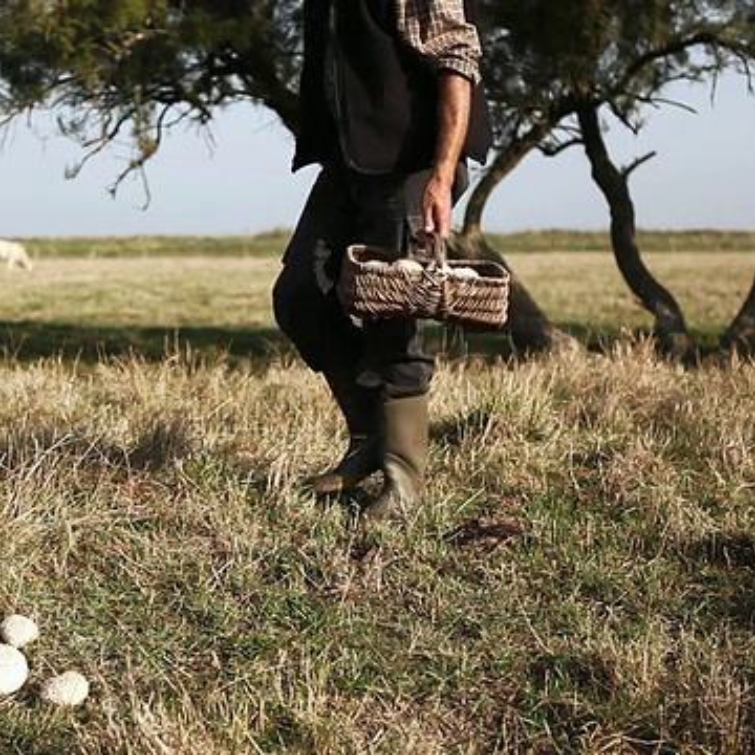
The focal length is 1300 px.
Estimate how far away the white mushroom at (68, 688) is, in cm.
322.3
